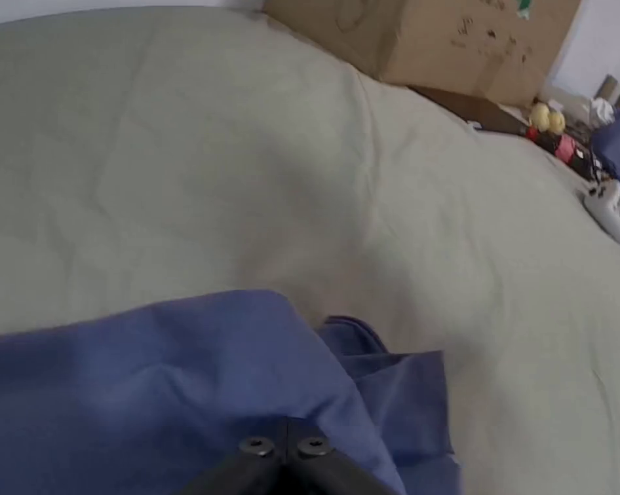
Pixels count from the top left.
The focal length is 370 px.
| the surface at 556,192 / the surface at 391,298 distance | 15.2in. |
| viewer distance to the surface at 518,214 | 14.4in. |
| distant one of the surface at 556,192, the surface at 391,298 | The surface at 556,192. |
| the surface at 187,155 depth | 11.4in. |
| less depth (the surface at 315,327 vs the surface at 454,95) | The surface at 315,327. |
